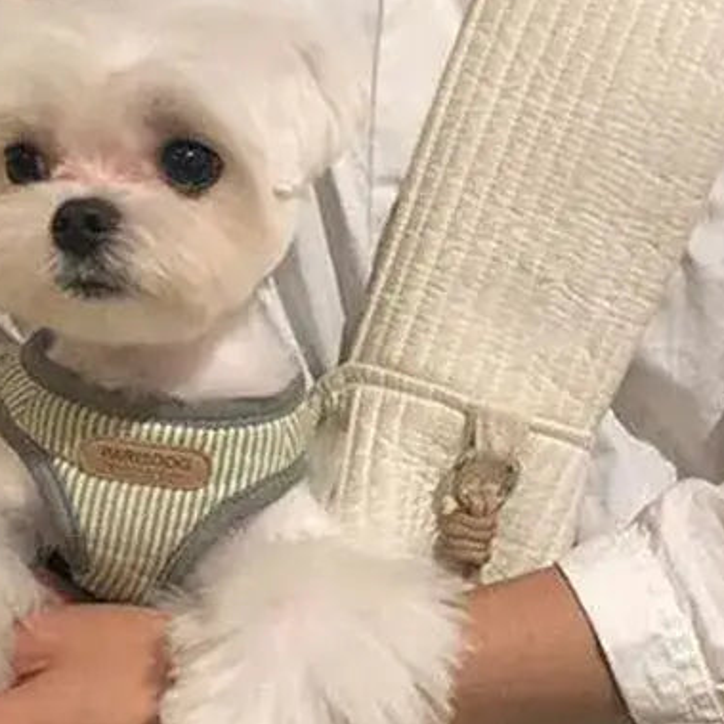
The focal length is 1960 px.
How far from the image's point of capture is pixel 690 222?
2.61 ft

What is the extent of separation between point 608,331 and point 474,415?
66 mm

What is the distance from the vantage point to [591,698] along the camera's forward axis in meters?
0.79

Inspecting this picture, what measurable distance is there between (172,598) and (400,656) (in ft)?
0.42

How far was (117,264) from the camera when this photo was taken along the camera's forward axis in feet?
2.71

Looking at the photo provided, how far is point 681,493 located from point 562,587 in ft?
0.21

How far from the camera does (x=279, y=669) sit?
2.69ft

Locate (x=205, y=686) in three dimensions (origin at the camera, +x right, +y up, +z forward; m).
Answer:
(-0.06, -0.13, 0.81)

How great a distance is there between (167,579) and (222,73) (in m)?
0.23

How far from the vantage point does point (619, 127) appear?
0.79 m

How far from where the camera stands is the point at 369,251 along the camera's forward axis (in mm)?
877

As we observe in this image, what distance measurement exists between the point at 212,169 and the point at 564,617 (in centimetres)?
25

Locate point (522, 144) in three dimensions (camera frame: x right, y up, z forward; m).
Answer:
(0.07, 0.09, 0.81)

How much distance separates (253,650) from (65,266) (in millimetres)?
180

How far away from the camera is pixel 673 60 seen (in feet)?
2.57

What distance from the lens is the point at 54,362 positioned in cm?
91

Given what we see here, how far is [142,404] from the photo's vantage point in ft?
2.89

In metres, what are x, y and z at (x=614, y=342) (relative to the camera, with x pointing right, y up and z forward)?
(0.10, 0.01, 0.81)
